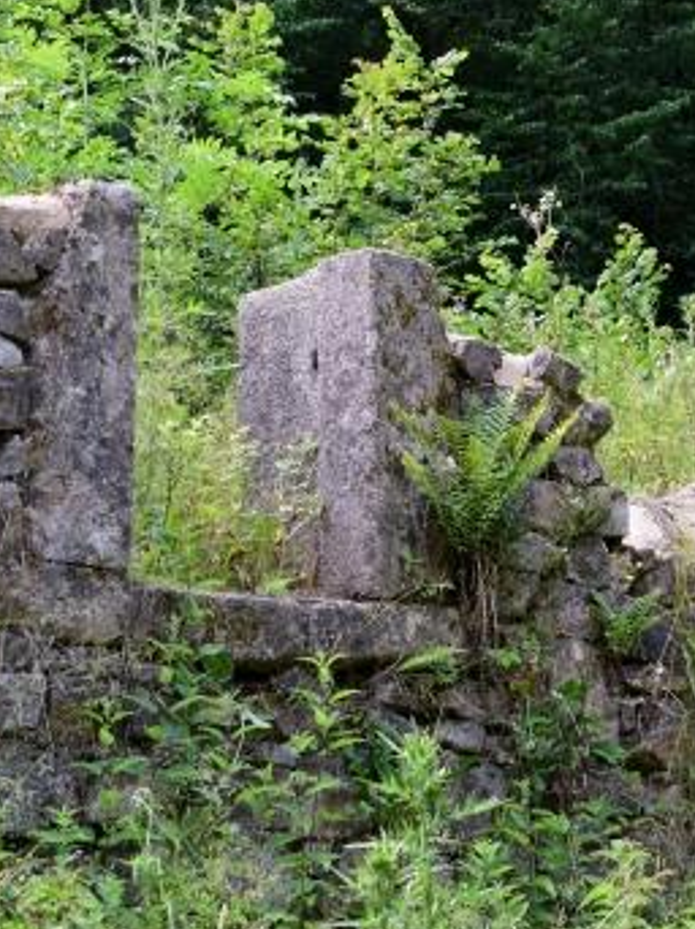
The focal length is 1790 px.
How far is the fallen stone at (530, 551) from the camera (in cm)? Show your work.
Edge pixels: (504, 554), (564, 554)
Physical span: about 20.4 cm
Span in the image = 564 - 504 = 60 px
Depth = focal length * physical span / span in the image = 1790 * 20.4 / 60 = 608.6 cm
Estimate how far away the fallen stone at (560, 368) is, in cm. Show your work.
Edge pixels: (531, 356), (580, 386)
Physical span: about 20.8 cm
Span in the image = sqrt((580 - 531)^2 + (386 - 356)^2) = 57 px
Depth = focal length * physical span / span in the image = 1790 * 20.8 / 57 = 653.2 cm
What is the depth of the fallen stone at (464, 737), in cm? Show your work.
Edge pixels: (433, 733), (489, 738)
Physical span: about 18.1 cm
Span in the image = sqrt((489 - 433)^2 + (738 - 733)^2) = 56 px
Depth = focal length * physical span / span in the image = 1790 * 18.1 / 56 = 578.6 cm
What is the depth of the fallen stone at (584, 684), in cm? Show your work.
Edge pixels: (563, 638), (601, 740)
Physical span: about 37.6 cm
Span in the image = sqrt((601 - 563)^2 + (740 - 638)^2) = 109 px
Depth = focal length * physical span / span in the image = 1790 * 37.6 / 109 = 617.5 cm
